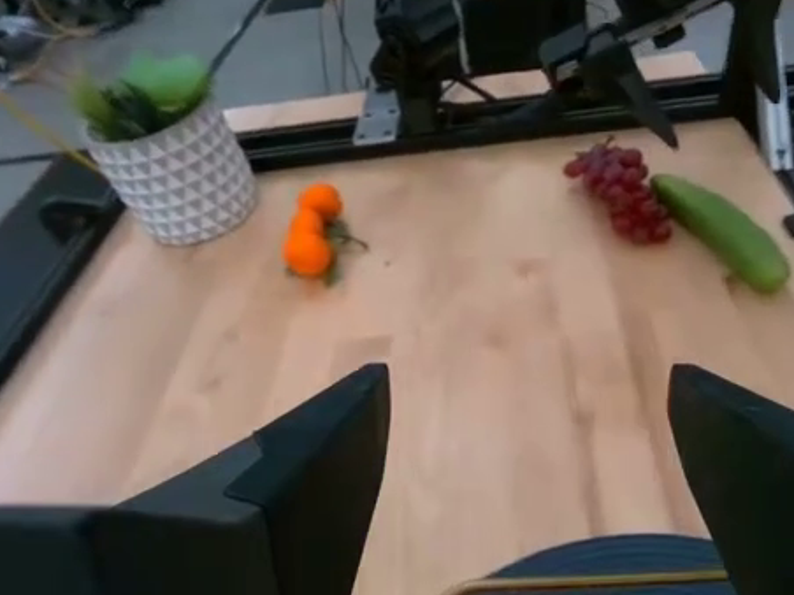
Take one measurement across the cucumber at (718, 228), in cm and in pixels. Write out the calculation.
Real span ≈ 3.7 cm
Edge pixels: (706, 243), (737, 209)
Span in pixels = √((737 − 706)² + (243 − 209)²) = 46 px
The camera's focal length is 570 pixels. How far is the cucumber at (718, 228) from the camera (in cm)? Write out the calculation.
Distance = focal length × real span ÷ span in pixels = 570 × 3.7 ÷ 46 = 45.8 cm
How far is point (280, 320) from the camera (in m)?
0.51
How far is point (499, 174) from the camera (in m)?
0.63
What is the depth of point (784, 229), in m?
0.51
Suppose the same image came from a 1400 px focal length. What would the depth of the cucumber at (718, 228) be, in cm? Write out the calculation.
Distance = focal length × real span ÷ span in pixels = 1400 × 3.7 ÷ 46 = 112.6 cm
